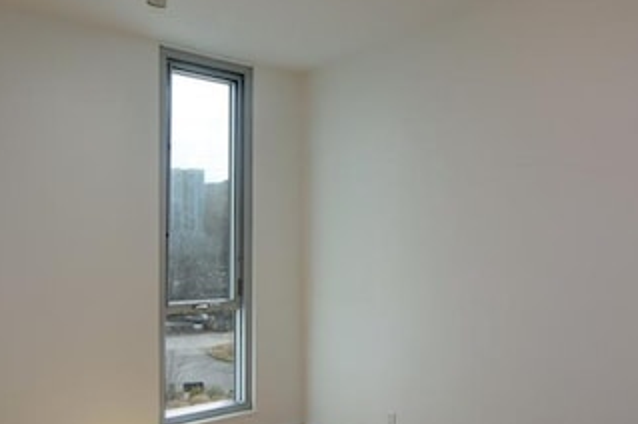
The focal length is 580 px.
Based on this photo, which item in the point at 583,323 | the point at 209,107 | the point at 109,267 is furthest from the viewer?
the point at 209,107

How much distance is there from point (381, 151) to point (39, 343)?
2.46 metres

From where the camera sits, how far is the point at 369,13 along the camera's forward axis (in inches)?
136

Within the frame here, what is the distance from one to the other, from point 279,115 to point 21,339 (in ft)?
7.85

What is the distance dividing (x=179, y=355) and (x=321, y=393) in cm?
114

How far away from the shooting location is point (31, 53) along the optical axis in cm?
326

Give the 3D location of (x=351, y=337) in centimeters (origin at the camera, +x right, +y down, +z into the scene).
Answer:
(22, 90, 416)

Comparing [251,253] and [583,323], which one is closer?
[583,323]

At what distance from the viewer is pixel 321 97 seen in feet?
14.6

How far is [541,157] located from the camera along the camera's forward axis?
3.09 meters

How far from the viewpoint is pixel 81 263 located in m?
3.40

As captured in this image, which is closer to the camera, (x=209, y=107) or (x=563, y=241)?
(x=563, y=241)

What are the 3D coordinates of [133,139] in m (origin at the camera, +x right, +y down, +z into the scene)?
(-1.20, -0.47, 3.65)

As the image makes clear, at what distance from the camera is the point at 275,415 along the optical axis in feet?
14.2

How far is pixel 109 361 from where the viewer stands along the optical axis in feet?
11.4

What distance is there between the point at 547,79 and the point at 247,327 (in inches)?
102

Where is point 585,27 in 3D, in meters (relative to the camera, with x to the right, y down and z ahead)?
(1.27, -0.89, 2.92)

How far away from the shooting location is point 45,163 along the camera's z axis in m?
3.28

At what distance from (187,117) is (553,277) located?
2.54 metres

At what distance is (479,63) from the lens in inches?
134

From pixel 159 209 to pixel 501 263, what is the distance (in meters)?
2.12

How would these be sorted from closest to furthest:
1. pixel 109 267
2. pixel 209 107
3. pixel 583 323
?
1. pixel 583 323
2. pixel 109 267
3. pixel 209 107
